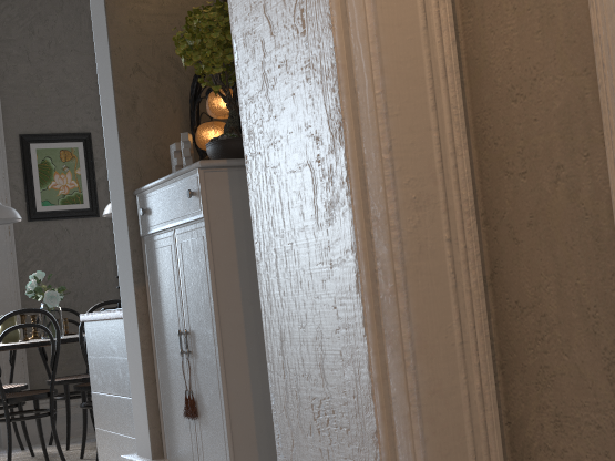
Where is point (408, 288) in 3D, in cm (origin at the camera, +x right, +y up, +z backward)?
(16, -9, -154)

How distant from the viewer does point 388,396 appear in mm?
1515

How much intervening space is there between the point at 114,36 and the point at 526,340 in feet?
8.25

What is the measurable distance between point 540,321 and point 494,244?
0.52 ft

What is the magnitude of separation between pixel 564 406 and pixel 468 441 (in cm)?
16

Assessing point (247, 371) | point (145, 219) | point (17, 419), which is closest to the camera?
point (247, 371)

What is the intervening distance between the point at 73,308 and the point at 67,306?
0.17 feet

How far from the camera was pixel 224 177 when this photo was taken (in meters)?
3.11

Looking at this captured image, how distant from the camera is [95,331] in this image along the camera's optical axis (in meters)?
4.27

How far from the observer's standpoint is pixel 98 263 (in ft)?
23.0

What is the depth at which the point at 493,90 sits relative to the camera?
162cm

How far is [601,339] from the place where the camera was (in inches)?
57.0

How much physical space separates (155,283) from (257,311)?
0.57 m

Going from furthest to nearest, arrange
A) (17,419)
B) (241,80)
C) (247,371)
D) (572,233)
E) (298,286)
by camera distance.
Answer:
(17,419) > (247,371) > (241,80) > (298,286) > (572,233)

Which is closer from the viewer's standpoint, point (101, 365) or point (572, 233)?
point (572, 233)

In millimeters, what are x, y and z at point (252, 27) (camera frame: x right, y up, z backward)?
(-102, 370, -1803)

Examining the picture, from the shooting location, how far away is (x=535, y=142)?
154 cm

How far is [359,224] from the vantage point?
1.54 meters

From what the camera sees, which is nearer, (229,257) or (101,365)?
(229,257)

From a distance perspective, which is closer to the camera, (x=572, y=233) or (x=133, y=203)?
(x=572, y=233)

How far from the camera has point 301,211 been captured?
1.68m

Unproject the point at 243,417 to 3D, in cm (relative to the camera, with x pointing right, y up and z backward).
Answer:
(-20, -59, -306)

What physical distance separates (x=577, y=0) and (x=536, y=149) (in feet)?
0.74
